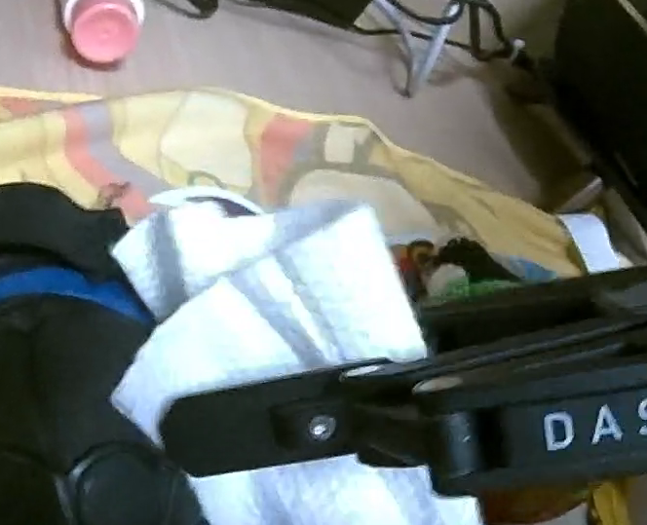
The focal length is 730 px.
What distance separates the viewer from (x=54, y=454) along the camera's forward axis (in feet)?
0.440

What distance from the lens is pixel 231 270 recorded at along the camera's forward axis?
0.162m

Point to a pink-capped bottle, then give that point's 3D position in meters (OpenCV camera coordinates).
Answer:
(104, 20), at (-0.083, -0.099, 0.272)

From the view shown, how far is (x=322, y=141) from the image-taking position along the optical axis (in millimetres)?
353

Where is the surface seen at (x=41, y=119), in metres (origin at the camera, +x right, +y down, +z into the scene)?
(-0.093, -0.052, 0.232)

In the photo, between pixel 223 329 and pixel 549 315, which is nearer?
pixel 223 329

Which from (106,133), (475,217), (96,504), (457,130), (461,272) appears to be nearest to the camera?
(96,504)

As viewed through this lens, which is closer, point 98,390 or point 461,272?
point 98,390

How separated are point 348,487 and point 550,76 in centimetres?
43.7

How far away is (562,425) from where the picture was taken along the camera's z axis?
104 mm

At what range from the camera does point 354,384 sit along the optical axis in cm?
13.1

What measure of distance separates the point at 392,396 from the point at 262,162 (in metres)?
0.203

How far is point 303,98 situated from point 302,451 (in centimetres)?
28.2

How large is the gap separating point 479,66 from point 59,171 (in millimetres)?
483

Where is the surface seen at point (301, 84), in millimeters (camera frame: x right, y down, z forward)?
(-10, -99, 394)

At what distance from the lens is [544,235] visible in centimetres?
45.8

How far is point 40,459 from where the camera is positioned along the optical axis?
13.3 cm

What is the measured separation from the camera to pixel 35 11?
0.963 ft
